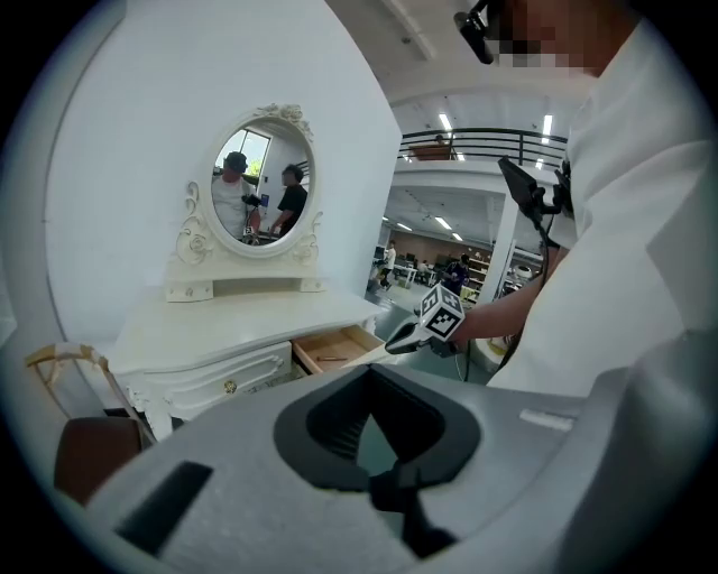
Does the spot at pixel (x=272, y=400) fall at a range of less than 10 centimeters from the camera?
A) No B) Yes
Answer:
B
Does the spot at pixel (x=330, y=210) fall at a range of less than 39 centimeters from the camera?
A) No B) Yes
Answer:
A
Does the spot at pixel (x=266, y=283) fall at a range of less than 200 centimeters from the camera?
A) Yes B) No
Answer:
A
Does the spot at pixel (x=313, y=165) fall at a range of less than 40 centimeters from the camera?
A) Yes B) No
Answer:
B
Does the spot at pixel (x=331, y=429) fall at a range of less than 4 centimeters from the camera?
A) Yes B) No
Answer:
B
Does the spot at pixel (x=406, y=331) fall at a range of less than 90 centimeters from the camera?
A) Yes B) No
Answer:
A
